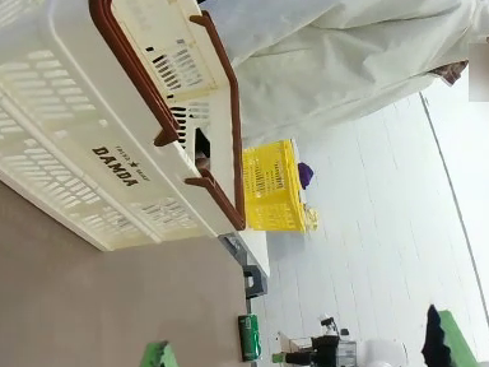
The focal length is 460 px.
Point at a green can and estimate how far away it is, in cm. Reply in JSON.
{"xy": [246, 337], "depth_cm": 124.4}
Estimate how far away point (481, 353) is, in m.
3.656
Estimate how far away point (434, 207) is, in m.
4.170
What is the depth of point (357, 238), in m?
4.257
